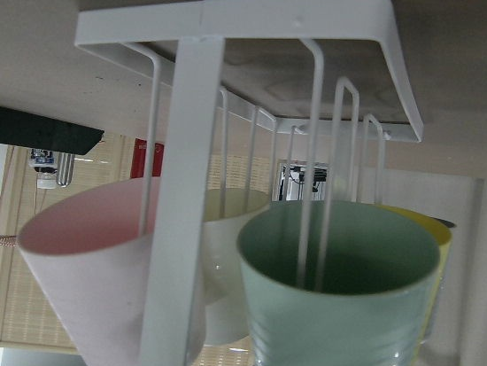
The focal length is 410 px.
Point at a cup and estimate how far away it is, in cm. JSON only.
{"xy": [359, 326], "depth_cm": 14.0}
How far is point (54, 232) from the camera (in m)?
0.192
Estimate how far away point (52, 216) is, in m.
0.198
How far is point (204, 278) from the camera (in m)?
0.228
